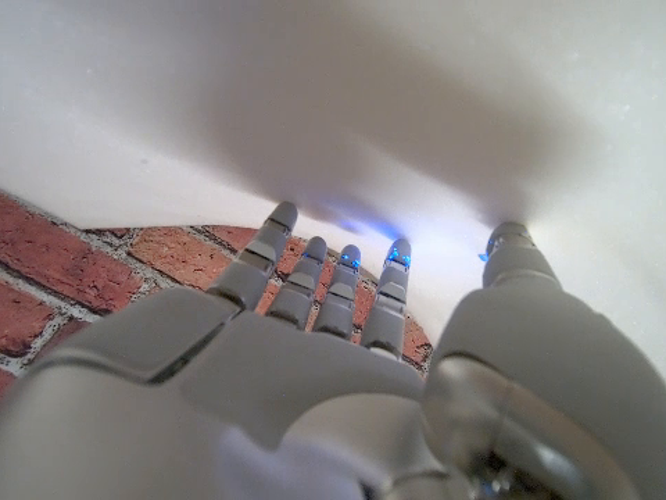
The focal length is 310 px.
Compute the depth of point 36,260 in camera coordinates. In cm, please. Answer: 36.7 centimeters.
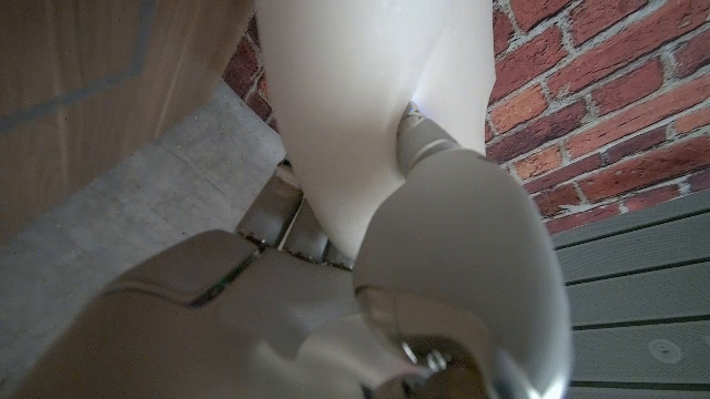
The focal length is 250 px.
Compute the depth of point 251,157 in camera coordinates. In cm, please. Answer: 64.9 centimeters.
